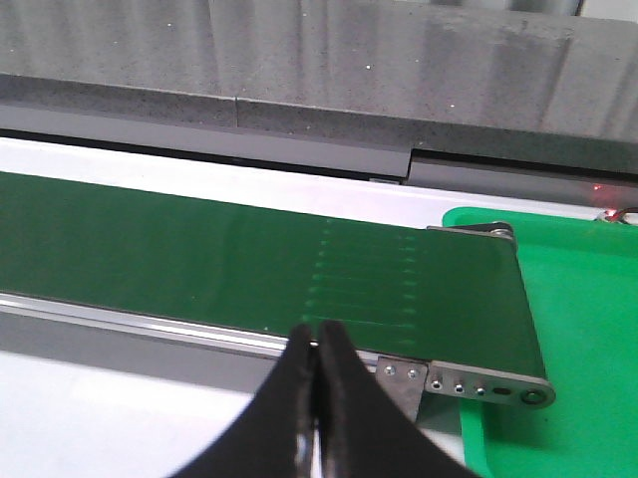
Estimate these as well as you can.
Query: Quick one: depth of the spot at pixel (611, 172)?
Result: approximately 593 mm
Query: Looking at this photo, what's the depth of the spot at pixel (511, 351)?
Result: approximately 336 mm
Query: Quick one: depth of the spot at pixel (472, 452)?
Result: approximately 323 mm
